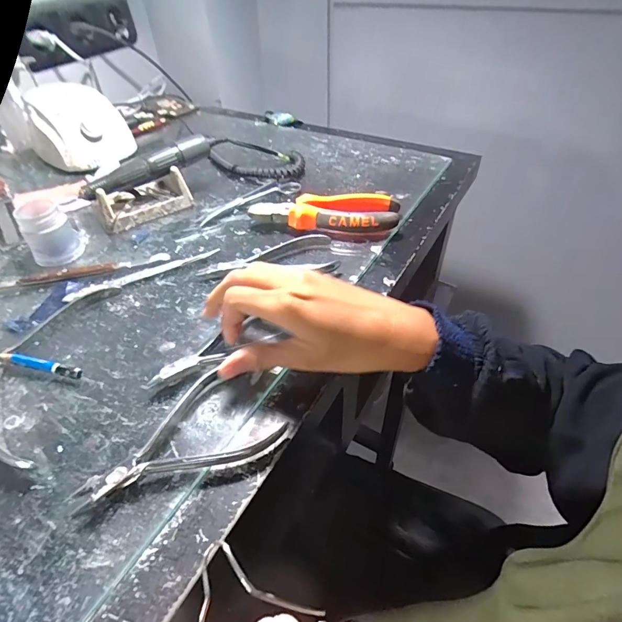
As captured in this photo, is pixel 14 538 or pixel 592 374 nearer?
pixel 14 538

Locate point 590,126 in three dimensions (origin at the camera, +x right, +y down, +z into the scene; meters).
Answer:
(0.452, -0.298, 0.641)

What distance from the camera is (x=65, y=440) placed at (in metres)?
0.250

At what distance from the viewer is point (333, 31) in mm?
750

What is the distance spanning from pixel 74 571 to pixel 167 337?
0.518 ft

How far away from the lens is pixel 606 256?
731 millimetres

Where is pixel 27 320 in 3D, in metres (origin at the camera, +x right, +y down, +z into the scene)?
(-0.232, 0.008, 0.326)

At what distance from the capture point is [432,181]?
0.482m

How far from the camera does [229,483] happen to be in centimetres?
23.1

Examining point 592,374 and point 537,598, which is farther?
point 592,374

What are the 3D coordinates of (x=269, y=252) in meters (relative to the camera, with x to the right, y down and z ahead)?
(-0.039, -0.056, 0.380)

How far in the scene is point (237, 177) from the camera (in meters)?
0.508

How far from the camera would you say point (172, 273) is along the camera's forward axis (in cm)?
36.9

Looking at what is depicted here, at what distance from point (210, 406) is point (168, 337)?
0.251ft

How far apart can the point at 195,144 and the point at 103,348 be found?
0.257 meters

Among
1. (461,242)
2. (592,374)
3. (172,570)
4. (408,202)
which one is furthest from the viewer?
(461,242)

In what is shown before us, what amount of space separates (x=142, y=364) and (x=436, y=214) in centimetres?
33.4

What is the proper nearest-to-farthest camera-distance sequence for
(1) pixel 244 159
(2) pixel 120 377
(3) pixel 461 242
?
(2) pixel 120 377, (1) pixel 244 159, (3) pixel 461 242

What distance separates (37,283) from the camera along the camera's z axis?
35.6cm

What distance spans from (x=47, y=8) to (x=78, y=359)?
61.2 cm

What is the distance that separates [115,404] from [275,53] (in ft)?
2.694

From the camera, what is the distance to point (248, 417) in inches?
10.25

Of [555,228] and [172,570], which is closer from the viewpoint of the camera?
[172,570]
